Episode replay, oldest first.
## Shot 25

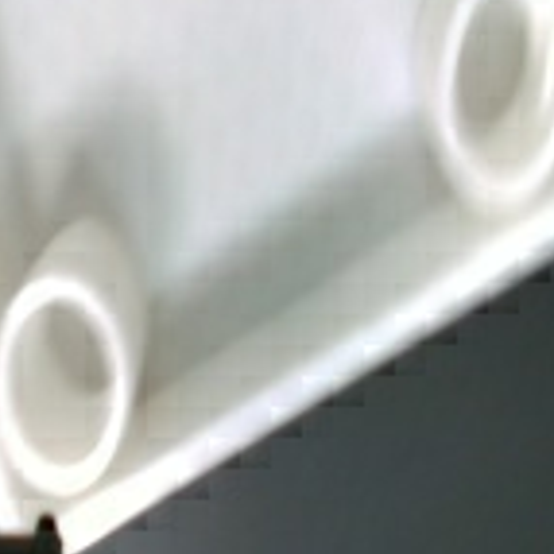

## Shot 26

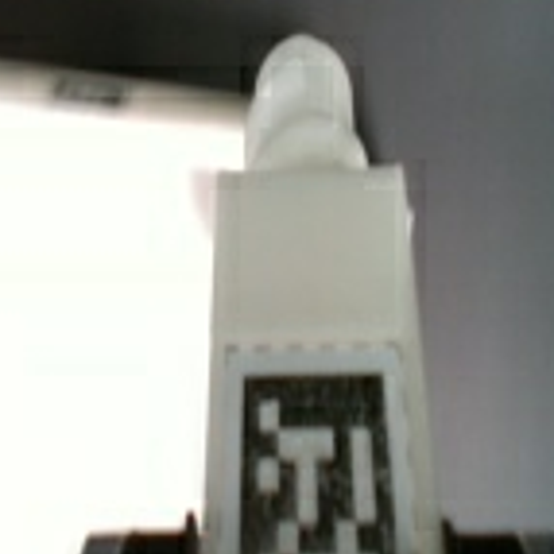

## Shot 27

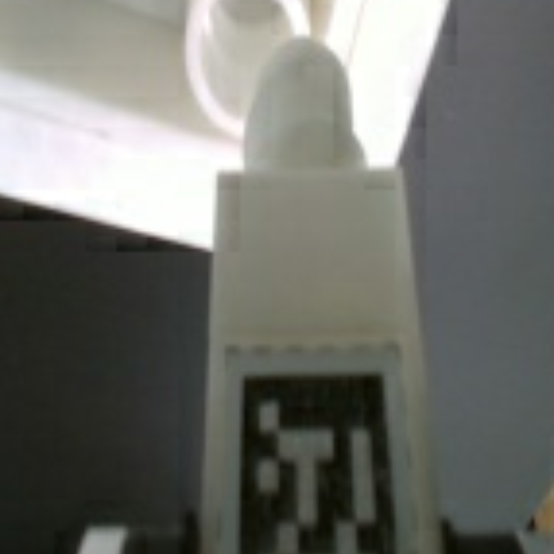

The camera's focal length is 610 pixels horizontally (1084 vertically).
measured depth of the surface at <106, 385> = 0.265 meters
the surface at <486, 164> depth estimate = 0.216 meters
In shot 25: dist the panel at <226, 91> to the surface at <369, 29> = 0.040 meters
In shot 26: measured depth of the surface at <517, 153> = 0.224 meters
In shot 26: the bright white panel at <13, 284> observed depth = 0.170 meters
